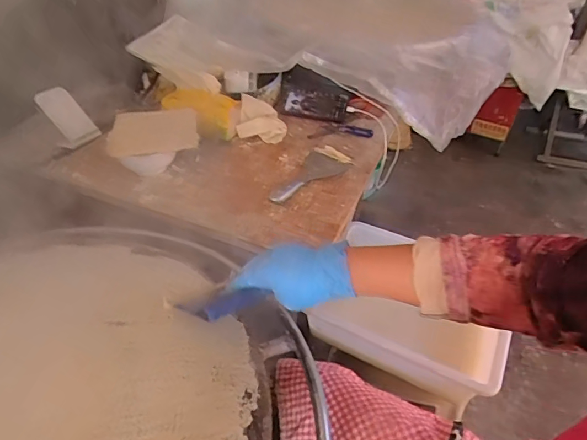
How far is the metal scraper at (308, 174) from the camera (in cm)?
85.8
